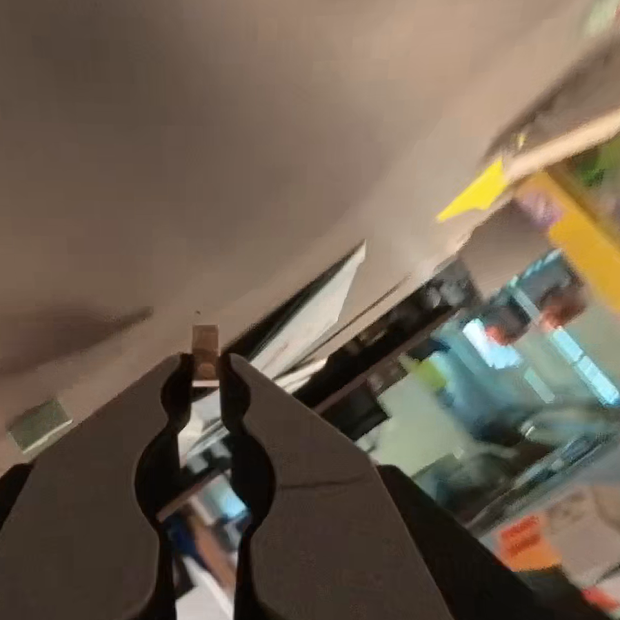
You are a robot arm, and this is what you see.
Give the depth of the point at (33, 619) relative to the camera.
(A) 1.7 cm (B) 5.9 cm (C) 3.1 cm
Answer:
B
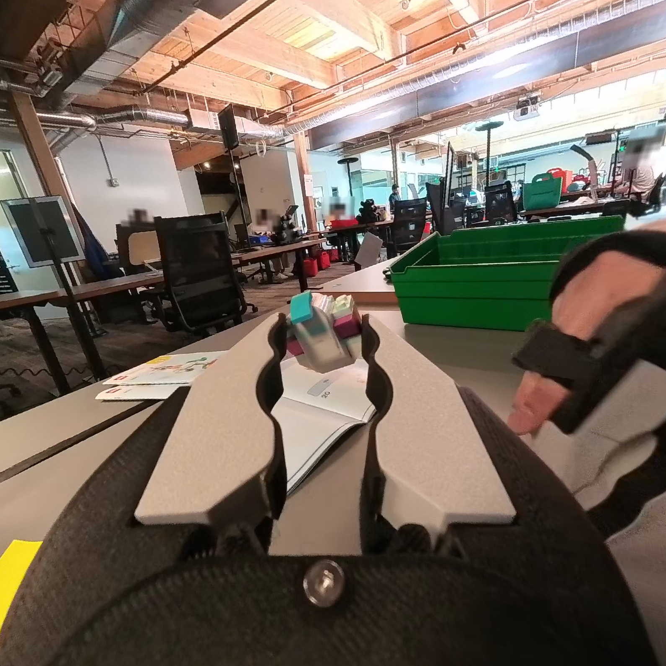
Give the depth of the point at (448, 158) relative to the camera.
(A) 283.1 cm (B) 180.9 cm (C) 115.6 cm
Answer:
B
